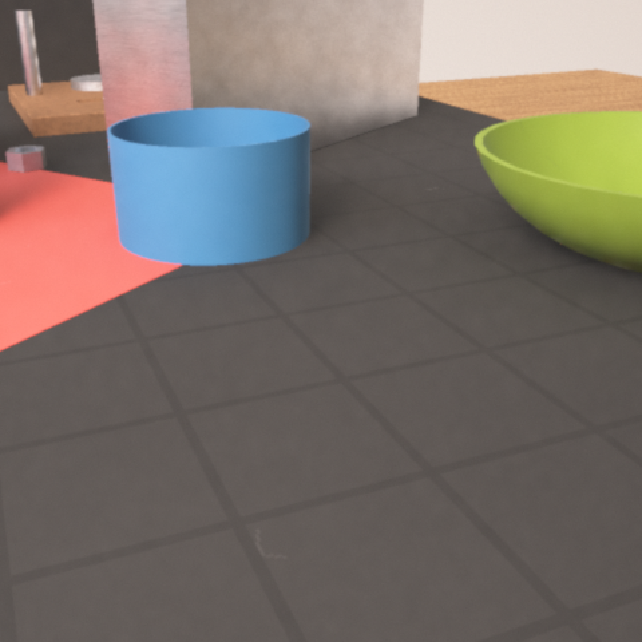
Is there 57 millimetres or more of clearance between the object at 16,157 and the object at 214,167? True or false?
True
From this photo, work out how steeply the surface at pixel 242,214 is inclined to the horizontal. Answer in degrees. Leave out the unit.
90
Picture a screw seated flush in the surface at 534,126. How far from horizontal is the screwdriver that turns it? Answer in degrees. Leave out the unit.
25
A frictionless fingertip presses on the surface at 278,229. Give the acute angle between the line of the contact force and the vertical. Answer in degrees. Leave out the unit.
90
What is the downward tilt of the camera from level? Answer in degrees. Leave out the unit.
25
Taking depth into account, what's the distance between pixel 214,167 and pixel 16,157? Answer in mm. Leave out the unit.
195
